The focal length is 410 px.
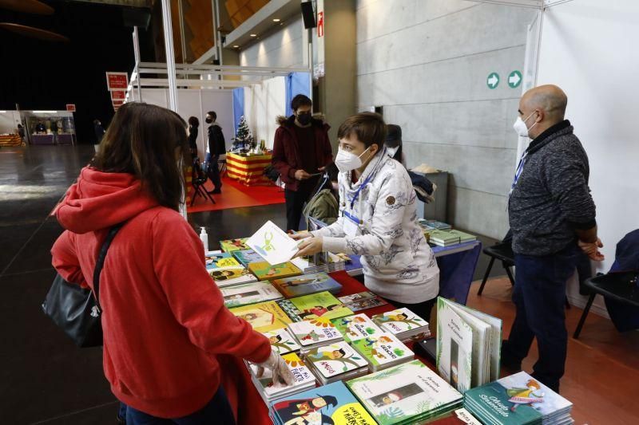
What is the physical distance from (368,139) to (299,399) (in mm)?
1046

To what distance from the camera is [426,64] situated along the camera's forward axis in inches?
229

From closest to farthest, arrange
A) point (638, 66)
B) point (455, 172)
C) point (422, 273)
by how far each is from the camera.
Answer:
1. point (422, 273)
2. point (638, 66)
3. point (455, 172)

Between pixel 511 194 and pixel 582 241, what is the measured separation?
39cm

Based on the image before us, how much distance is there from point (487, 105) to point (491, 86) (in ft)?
0.73

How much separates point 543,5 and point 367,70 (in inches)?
167

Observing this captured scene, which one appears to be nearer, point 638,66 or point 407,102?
point 638,66

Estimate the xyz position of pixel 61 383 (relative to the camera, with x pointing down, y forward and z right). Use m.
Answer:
(1.05, 2.48, -1.57)

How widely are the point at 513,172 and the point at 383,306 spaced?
3684mm

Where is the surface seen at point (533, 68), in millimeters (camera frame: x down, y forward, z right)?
(-1178, 3324, 1748)

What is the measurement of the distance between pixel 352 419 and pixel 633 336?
9.25ft

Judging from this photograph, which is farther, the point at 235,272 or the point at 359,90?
the point at 359,90

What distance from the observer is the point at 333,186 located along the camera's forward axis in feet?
10.1

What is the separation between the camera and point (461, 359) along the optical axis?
43.1 inches

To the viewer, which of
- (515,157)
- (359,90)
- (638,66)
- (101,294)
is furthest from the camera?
(359,90)

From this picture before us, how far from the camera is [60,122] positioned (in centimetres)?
2534

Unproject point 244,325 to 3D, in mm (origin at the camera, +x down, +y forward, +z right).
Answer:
(278, 1001, -185)

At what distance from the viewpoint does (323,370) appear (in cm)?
119

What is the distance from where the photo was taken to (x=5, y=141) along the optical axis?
22766 mm

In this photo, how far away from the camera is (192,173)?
23.6 feet

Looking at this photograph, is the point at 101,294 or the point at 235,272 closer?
the point at 101,294

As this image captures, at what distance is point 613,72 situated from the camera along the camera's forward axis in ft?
9.20

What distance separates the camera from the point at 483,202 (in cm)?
518
